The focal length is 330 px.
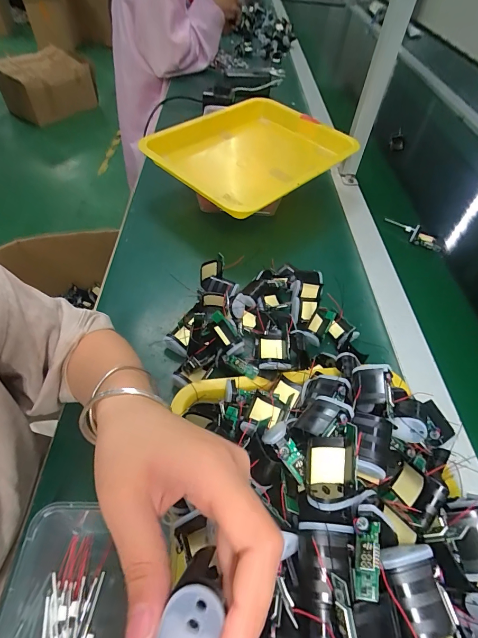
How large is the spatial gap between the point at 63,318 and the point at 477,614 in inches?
14.91

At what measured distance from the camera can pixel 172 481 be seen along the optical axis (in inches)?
5.49

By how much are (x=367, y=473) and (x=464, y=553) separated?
0.251 feet

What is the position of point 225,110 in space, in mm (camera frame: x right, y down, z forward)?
(-27, -419, 671)

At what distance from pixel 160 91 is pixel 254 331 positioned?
3.035ft

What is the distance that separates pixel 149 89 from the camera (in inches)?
38.56

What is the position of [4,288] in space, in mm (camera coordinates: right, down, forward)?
(-177, -23, 252)

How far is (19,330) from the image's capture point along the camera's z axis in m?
0.255

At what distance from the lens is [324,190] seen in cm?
62.7

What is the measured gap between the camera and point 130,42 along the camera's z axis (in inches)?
36.02

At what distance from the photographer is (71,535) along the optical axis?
0.926ft

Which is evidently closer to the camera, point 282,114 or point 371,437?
point 371,437

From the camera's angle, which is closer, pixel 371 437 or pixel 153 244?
pixel 371 437

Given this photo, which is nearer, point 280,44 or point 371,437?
point 371,437

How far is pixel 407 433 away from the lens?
0.963 feet

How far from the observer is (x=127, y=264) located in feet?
1.656

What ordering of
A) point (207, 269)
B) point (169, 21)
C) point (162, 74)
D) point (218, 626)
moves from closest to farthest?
point (218, 626), point (207, 269), point (169, 21), point (162, 74)

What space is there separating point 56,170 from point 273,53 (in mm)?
1626

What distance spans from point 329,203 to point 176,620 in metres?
0.625

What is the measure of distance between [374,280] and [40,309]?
0.478 meters

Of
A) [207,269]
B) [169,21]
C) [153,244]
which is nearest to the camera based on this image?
[207,269]

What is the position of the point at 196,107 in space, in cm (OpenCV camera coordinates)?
(-10.8, -54.0, 85.2)

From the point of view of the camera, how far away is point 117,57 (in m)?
0.927
